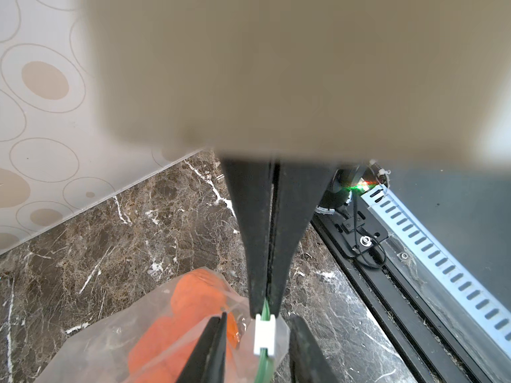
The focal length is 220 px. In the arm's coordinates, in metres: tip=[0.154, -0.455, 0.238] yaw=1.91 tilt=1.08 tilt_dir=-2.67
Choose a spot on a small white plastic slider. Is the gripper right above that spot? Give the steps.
Small white plastic slider: pixel (264, 327)
Going straight down, the gripper lands at: (256, 324)
Error right in the picture ≈ 0.004 m
Error up in the picture ≈ -0.001 m
Picture right, in the arm's axes = (cos(yaw), sin(yaw)) = (cos(1.91), sin(1.91)) = (-0.333, 0.943)
Picture up, in the arm's axes = (-sin(yaw), cos(yaw)) = (-0.943, -0.333)
Move = error right × picture right + error up × picture up = 0.004 × (-0.333, 0.943) + (-0.001) × (-0.943, -0.333) = (0.000, 0.004) m
New position = tip + move = (0.154, -0.455) + (0.000, 0.004) = (0.154, -0.451) m
Length of the move = √(0.000² + 0.004²) = 0.004 m
Lined up (within 0.02 m)? 0.004 < 0.02, so yes
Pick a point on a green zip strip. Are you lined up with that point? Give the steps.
Green zip strip: pixel (266, 364)
Going straight down, the gripper lands at: (256, 324)
Error right in the picture ≈ 0.004 m
Error up in the picture ≈ -0.013 m
Picture right, in the arm's axes = (cos(yaw), sin(yaw)) = (cos(1.91), sin(1.91)) = (-0.333, 0.943)
Picture up, in the arm's axes = (-sin(yaw), cos(yaw)) = (-0.943, -0.333)
Move = error right × picture right + error up × picture up = 0.004 × (-0.333, 0.943) + (-0.013) × (-0.943, -0.333) = (0.011, 0.008) m
New position = tip + move = (0.154, -0.455) + (0.011, 0.008) = (0.165, -0.447) m
Length of the move = √(0.011² + 0.008²) = 0.014 m
Lined up (within 0.02 m)? 0.014 < 0.02, so yes
